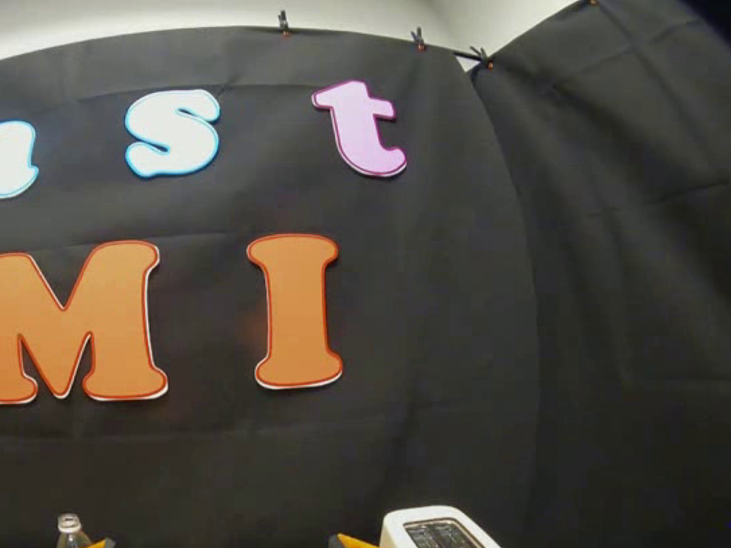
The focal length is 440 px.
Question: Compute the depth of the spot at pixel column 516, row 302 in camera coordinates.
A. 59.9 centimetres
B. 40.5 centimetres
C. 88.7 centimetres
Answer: C

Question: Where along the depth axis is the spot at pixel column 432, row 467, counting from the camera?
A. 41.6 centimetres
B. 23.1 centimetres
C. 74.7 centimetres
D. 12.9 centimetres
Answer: C

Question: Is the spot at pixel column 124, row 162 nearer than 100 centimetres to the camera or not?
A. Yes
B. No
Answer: A

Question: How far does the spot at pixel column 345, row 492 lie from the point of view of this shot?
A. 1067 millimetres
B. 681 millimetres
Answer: B

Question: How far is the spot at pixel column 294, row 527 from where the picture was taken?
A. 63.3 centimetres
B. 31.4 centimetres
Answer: A

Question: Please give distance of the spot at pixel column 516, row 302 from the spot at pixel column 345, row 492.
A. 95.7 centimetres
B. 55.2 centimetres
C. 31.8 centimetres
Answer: B

